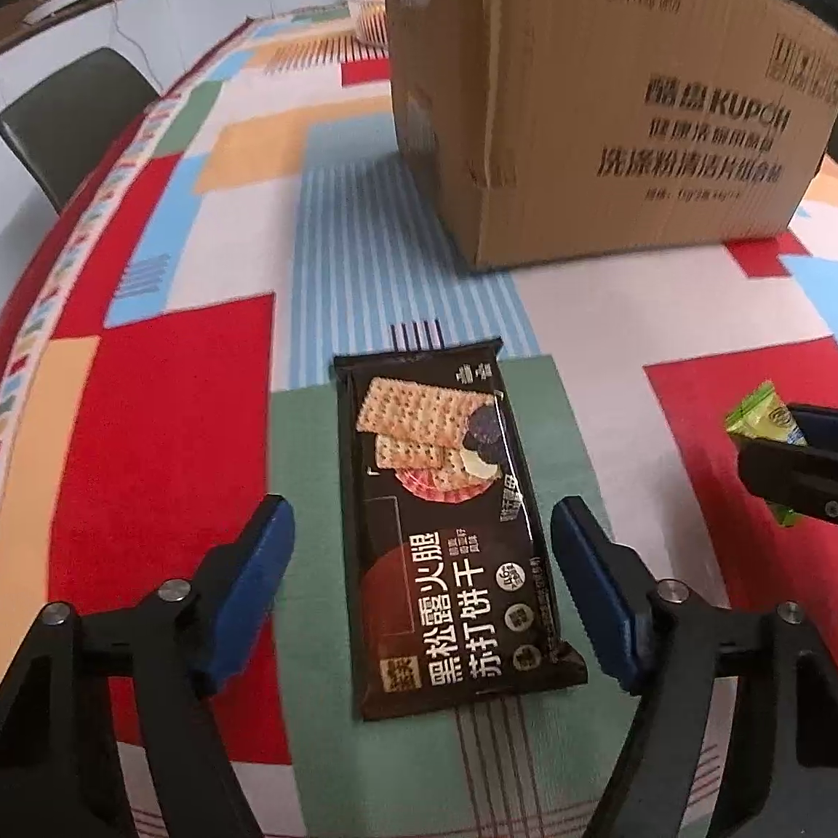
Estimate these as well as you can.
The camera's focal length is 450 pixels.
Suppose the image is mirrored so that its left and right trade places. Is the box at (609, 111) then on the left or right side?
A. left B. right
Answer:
A.
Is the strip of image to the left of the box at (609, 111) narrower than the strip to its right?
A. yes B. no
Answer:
B.
